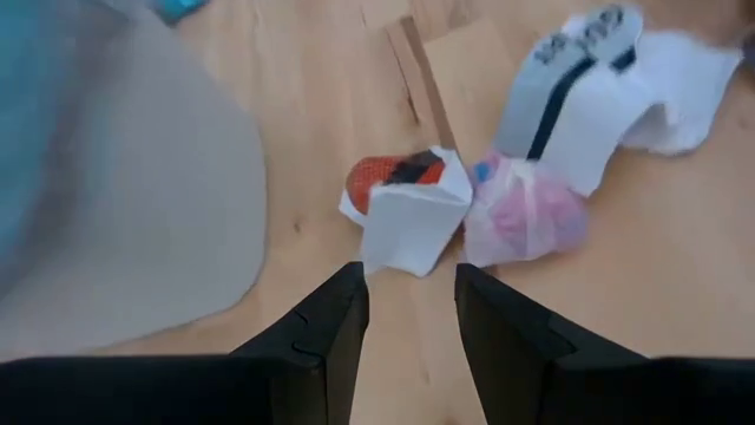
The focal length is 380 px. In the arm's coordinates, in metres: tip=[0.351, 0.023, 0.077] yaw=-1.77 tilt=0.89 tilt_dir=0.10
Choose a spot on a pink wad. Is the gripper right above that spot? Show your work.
Pink wad: pixel (526, 218)
Where the gripper would land: (461, 333)
Offset right in the image ≈ 0.035 m
Offset up in the image ≈ 0.038 m
Image right, in the arm's axes = (cos(yaw), sin(yaw)) = (cos(-1.77), sin(-1.77)) = (-0.198, -0.980)
Image up, in the arm's axes = (-sin(yaw), cos(yaw)) = (0.980, -0.198)
Move = offset right × image right + offset up × image up = 0.035 × (-0.198, -0.980) + 0.038 × (0.980, -0.198) = (0.030, -0.042) m
Goal = tip + move = (0.351, 0.023) + (0.030, -0.042) = (0.381, -0.019) m
Distance to move = √(0.030² + (-0.042)²) = 0.052 m
Lined up (within 0.02 m)? 0.052 ≥ 0.02, so no
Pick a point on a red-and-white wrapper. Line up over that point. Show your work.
Red-and-white wrapper: pixel (401, 202)
Where the gripper would land: (461, 333)
Offset right in the image ≈ -0.015 m
Offset up in the image ≈ 0.051 m
Image right, in the arm's axes = (cos(yaw), sin(yaw)) = (cos(-1.77), sin(-1.77)) = (-0.198, -0.980)
Image up, in the arm's axes = (-sin(yaw), cos(yaw)) = (0.980, -0.198)
Move = offset right × image right + offset up × image up = -0.015 × (-0.198, -0.980) + 0.051 × (0.980, -0.198) = (0.053, 0.005) m
Goal = tip + move = (0.351, 0.023) + (0.053, 0.005) = (0.404, 0.028) m
Distance to move = √(0.053² + 0.005²) = 0.053 m
Lined up before moving (within 0.02 m)? 0.053 ≥ 0.02, so no
